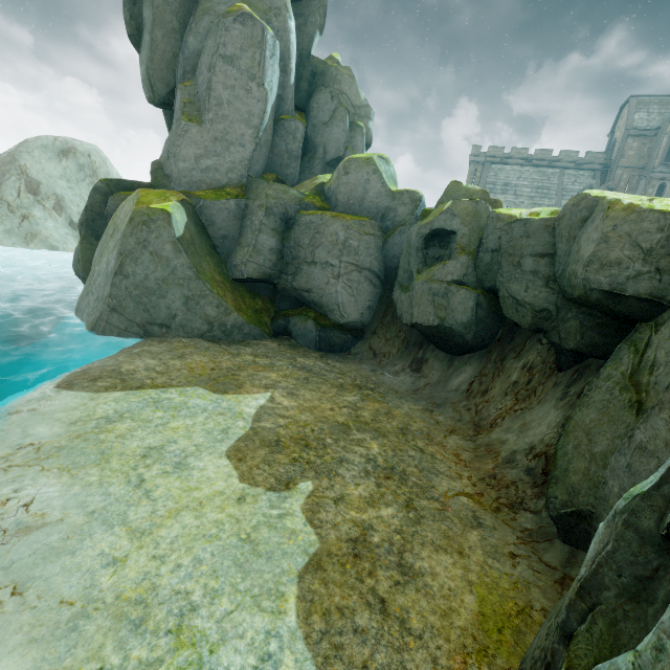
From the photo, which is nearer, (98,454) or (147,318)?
(98,454)

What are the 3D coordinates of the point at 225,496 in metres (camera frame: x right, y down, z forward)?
(-1.84, 2.72, 5.63)

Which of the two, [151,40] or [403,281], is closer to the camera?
[403,281]

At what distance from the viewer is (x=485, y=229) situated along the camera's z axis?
35.0ft

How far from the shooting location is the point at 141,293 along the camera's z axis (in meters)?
12.8

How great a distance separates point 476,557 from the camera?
17.4ft

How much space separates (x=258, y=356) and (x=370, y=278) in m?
5.88

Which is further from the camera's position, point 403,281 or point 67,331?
point 67,331

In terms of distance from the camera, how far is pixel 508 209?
1047cm

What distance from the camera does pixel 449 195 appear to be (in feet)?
40.6

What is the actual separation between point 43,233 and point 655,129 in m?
69.3

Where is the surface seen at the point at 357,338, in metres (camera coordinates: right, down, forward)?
(1.01, 0.16, 15.04)

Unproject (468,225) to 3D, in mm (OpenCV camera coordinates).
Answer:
(4392, -3600, 11023)

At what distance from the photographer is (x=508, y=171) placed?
4628 cm

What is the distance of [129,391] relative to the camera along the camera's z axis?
8.54 m

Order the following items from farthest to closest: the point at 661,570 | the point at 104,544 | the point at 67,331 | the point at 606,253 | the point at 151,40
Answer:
the point at 151,40
the point at 67,331
the point at 606,253
the point at 104,544
the point at 661,570

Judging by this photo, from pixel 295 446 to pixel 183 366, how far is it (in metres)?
5.26

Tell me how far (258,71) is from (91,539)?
725 inches

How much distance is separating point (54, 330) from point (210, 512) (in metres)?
18.2

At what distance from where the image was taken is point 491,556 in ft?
17.6

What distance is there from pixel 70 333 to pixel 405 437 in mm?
15357

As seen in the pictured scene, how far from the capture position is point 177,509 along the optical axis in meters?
5.21

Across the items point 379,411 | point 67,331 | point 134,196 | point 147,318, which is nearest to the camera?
point 379,411
